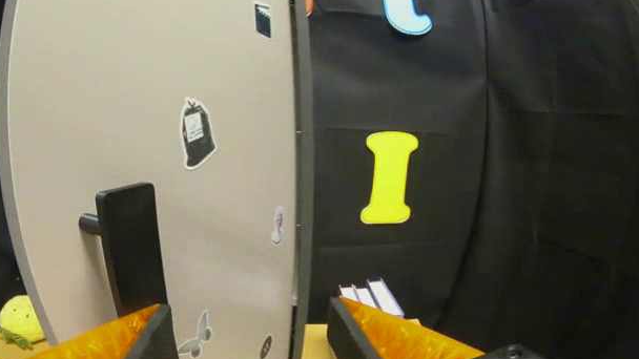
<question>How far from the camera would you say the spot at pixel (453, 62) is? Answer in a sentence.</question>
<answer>It's roughly 92 cm from the lens.</answer>
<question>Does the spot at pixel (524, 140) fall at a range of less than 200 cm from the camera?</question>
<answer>yes</answer>
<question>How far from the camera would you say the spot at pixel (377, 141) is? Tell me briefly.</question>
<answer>Roughly 94 cm.</answer>
